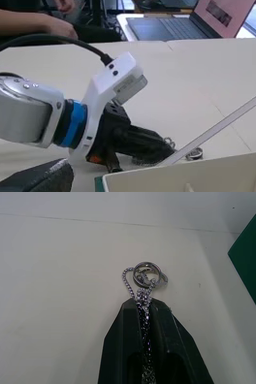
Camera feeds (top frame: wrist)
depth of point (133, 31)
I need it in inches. 45
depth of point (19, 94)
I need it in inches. 14
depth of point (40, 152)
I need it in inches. 17
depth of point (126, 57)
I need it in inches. 15
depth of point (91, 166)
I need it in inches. 16
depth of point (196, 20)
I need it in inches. 47
